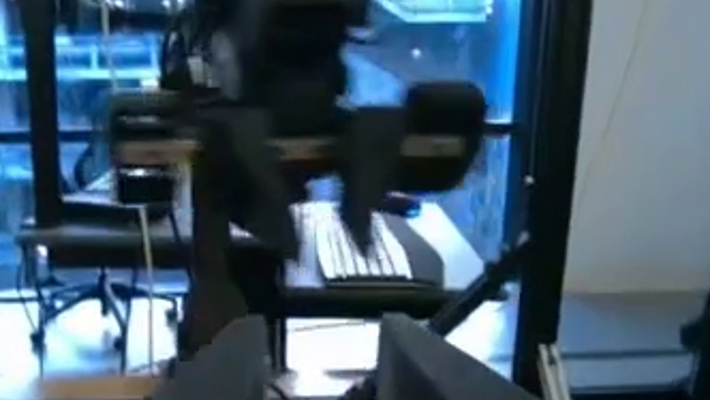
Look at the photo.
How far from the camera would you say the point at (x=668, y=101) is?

126.2 inches

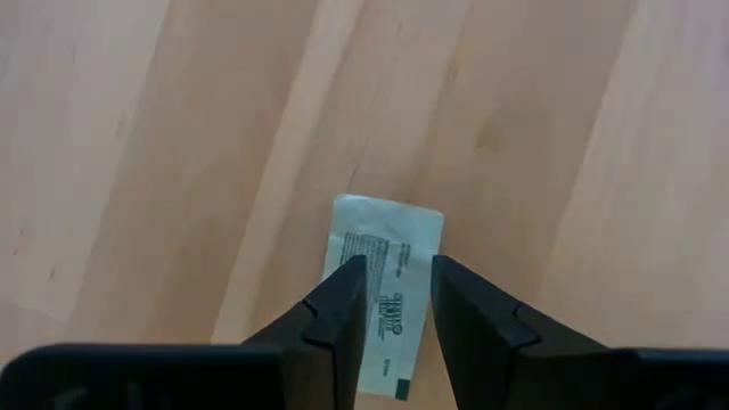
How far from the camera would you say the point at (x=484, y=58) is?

4.5 inches

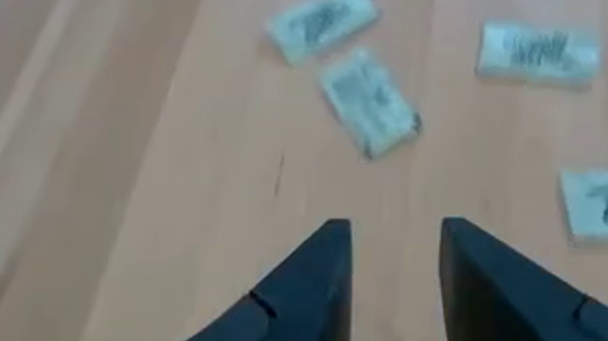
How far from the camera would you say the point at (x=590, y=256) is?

10.6 inches

